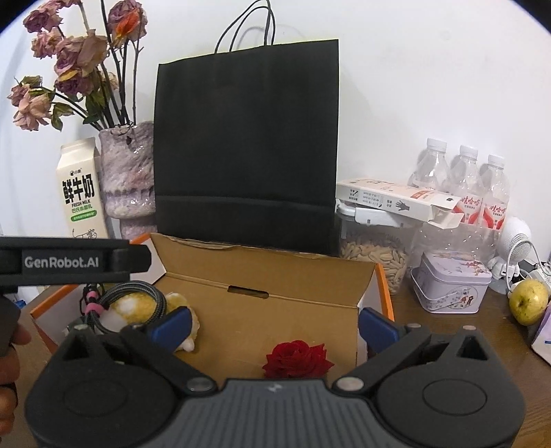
For this image, determine the depth of the spot at pixel (253, 123). Measure in cm. Number only.
Answer:
27.4
Depth estimate for the spot at pixel (264, 314), please. Measure in cm. Number only.
Answer:
30.7
How far away does the spot at pixel (443, 173) sit from the point where this was shot (cm)? Number only.
Answer:
33.0
depth from camera for the spot at pixel (192, 271)
Measure in cm. Number only.
Answer:
36.1
